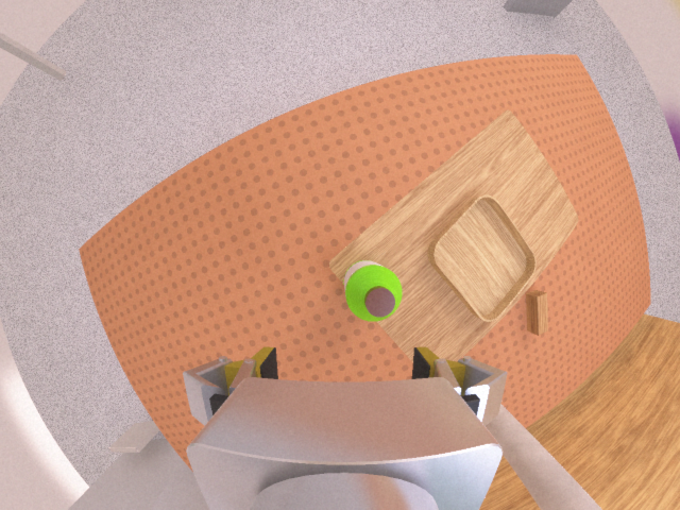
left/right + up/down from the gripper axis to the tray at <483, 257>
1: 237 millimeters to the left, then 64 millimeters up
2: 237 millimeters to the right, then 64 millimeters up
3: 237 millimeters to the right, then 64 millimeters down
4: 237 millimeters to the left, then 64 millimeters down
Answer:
2
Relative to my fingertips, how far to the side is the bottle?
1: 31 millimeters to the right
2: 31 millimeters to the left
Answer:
1
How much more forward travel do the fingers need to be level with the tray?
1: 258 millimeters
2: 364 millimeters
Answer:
1
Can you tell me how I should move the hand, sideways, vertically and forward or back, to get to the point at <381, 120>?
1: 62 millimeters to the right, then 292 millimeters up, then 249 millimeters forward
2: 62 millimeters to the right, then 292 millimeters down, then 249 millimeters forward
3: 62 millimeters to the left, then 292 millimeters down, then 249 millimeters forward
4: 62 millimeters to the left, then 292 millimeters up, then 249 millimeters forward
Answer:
1
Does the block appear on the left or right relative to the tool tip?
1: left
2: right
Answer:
2
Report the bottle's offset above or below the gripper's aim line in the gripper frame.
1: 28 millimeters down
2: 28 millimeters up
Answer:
2
